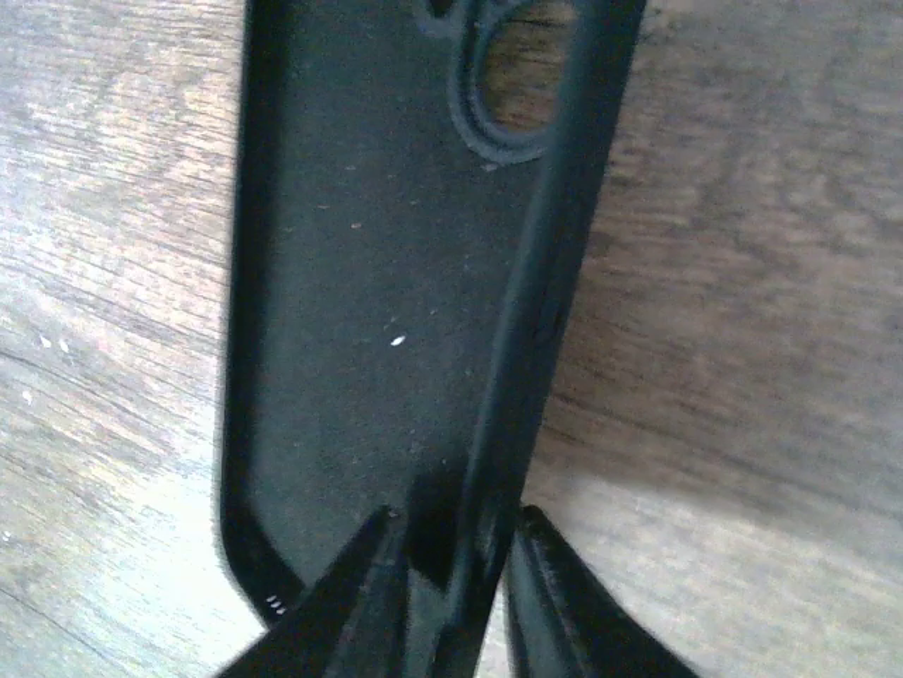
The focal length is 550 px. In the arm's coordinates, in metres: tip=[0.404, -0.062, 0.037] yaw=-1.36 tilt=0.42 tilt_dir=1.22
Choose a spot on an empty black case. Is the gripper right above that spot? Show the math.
Empty black case: pixel (367, 284)
Going straight down, the gripper lands at: (462, 530)
Gap right in the picture ≈ -0.025 m
Gap up in the picture ≈ 0.041 m
Picture right, in the arm's axes = (cos(yaw), sin(yaw)) = (cos(-1.36), sin(-1.36)) = (0.209, -0.978)
Picture up, in the arm's axes = (-sin(yaw), cos(yaw)) = (0.978, 0.209)
Move = gap right × picture right + gap up × picture up = -0.025 × (0.209, -0.978) + 0.041 × (0.978, 0.209) = (0.035, 0.033) m
Goal = tip + move = (0.404, -0.062) + (0.035, 0.033) = (0.439, -0.029) m
Length of the move = √(0.035² + 0.033²) = 0.048 m
Lined up (within 0.02 m)? 0.048 ≥ 0.02, so no
